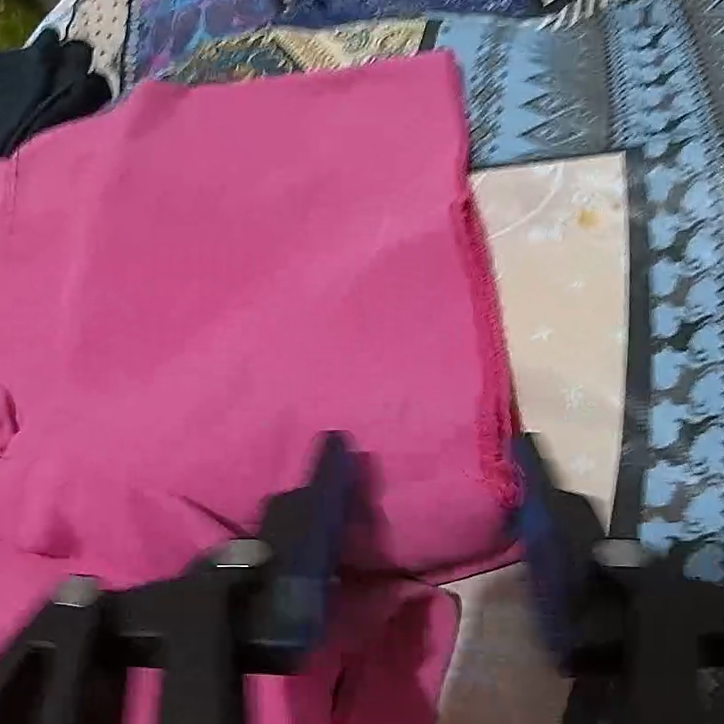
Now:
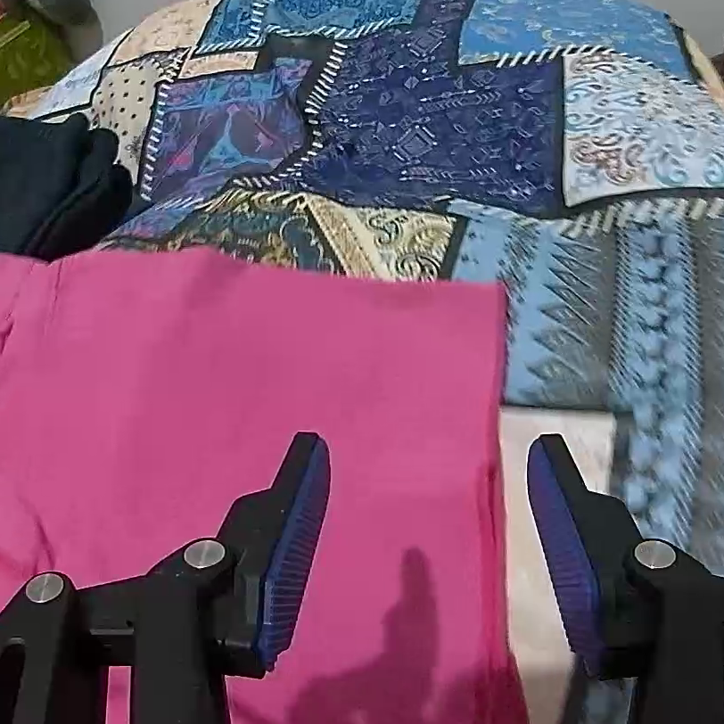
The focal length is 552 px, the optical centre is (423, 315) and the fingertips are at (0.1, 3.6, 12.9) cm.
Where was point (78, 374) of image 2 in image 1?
[38, 244]
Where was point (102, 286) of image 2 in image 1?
[59, 158]
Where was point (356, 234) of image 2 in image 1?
[323, 48]
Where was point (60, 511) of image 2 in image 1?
[26, 380]
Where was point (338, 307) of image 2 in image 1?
[291, 101]
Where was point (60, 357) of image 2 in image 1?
[21, 237]
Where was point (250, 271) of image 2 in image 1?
[197, 90]
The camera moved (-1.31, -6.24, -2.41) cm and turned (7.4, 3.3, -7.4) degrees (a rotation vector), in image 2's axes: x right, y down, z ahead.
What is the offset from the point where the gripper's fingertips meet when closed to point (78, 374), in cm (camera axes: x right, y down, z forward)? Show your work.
Match in image 1: (38, 244)
Lens distortion: too large to triangulate
Depth by eye ≈ 22.9 cm
Right of the camera ≈ -16.8 cm
Down from the camera ≈ 2.8 cm
Offset = (right, down, depth) − fingertips = (-16.8, 2.8, 22.9) − (0.1, 3.6, 12.9) = (-16.9, -0.8, 10.0) cm
If I closed now, would that point be between the fingertips? no
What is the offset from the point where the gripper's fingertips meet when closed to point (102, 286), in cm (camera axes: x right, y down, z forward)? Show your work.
Match in image 1: (59, 158)
Lens distortion: too large to triangulate
Depth by eye ≈ 25.4 cm
Right of the camera ≈ -16.8 cm
Down from the camera ≈ -1.5 cm
Offset = (right, down, depth) − fingertips = (-16.8, -1.5, 25.4) − (0.1, 3.6, 12.9) = (-16.9, -5.1, 12.5) cm
If I closed now, would that point be between the fingertips? no
